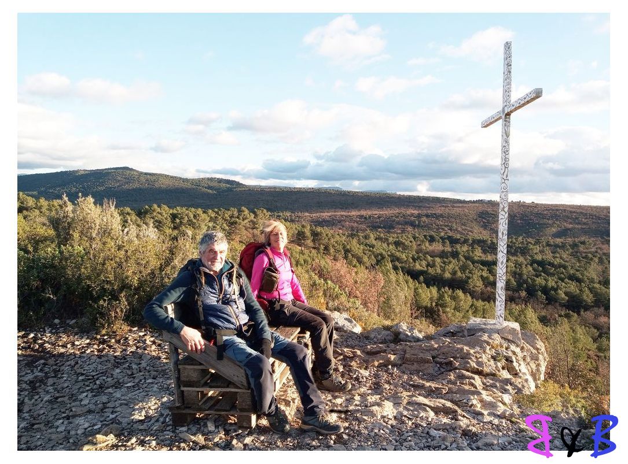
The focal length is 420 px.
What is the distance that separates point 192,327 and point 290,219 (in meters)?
38.8

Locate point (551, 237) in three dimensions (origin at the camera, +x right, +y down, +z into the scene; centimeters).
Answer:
(1978, 48, 3500)

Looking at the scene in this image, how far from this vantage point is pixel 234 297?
3.42 metres

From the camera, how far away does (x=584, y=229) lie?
36.2 m

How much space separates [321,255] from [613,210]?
1446 cm

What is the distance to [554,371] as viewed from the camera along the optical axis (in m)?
7.08

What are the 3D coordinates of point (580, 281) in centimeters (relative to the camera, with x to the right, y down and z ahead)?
(1550, 286, 2439)

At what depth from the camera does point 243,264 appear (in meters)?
4.09

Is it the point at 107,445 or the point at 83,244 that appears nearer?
the point at 107,445

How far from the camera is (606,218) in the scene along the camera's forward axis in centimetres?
3900

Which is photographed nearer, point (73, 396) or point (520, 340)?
point (73, 396)

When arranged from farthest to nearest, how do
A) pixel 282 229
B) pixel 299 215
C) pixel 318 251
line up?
pixel 299 215
pixel 318 251
pixel 282 229

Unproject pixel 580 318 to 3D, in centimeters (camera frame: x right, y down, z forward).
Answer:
(1401, 456, 2205)

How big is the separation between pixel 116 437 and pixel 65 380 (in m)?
1.65

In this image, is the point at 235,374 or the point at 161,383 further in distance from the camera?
the point at 161,383

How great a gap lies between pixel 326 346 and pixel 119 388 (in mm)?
2154

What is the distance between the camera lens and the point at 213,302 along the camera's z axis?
334 centimetres

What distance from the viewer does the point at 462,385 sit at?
470 cm

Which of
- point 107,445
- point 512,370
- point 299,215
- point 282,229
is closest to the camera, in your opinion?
point 107,445

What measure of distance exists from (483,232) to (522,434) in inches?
1606

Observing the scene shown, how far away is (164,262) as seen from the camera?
21.1ft

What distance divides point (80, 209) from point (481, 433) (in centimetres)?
930

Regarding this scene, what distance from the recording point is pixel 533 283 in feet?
78.4
